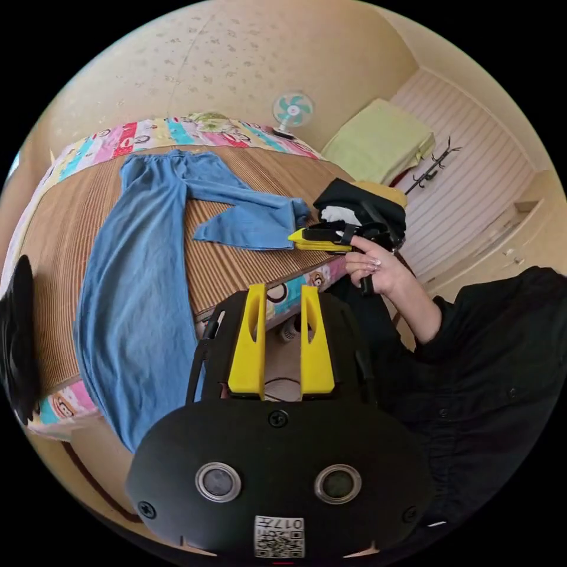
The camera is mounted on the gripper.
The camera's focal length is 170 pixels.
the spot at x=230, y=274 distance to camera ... 32 cm
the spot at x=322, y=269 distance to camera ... 46 cm
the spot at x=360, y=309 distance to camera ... 49 cm
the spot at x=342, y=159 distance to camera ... 181 cm
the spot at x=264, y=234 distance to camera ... 39 cm
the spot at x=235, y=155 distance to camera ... 63 cm
